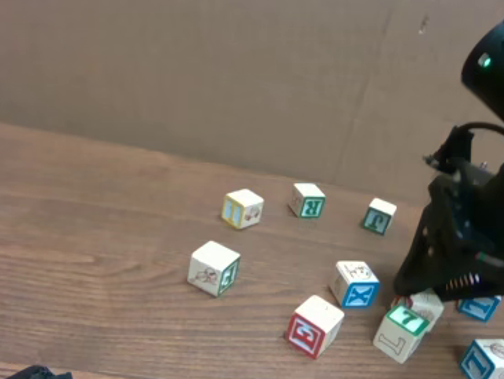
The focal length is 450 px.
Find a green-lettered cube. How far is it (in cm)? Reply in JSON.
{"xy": [307, 200], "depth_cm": 51.3}
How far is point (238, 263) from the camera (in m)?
0.421
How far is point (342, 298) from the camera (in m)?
0.398
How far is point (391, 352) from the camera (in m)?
0.358
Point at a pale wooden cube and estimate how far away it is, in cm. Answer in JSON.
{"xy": [212, 274], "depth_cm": 36.2}
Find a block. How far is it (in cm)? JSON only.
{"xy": [490, 364], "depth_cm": 33.8}
